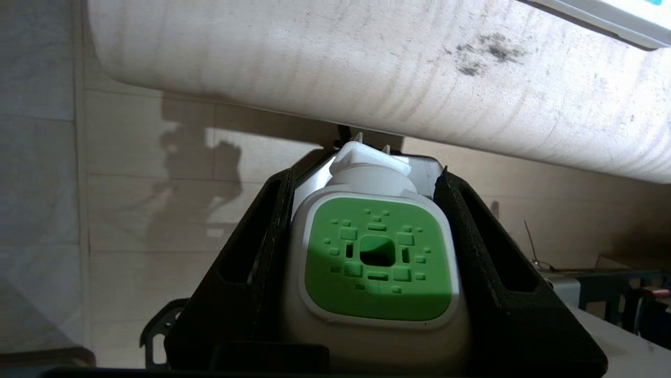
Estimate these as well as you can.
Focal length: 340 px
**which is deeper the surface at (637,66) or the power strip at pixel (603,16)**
surface at (637,66)

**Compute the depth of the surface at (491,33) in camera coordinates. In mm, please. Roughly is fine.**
215

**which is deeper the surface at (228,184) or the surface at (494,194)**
surface at (494,194)

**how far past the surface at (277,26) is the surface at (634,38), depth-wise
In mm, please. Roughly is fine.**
52

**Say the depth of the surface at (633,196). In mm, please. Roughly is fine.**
1288

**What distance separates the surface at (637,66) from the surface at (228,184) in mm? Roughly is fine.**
848

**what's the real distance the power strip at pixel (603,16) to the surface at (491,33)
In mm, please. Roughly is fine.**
70

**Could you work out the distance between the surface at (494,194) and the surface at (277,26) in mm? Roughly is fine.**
1119

